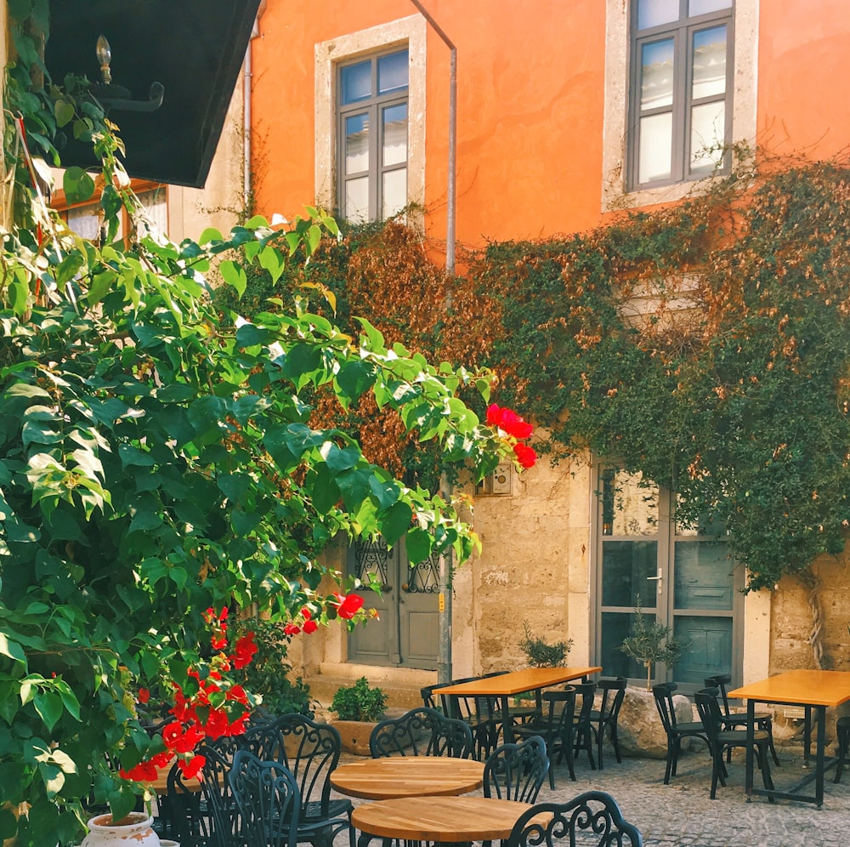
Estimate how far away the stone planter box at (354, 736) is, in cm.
890.6
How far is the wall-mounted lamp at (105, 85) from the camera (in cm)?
331.2
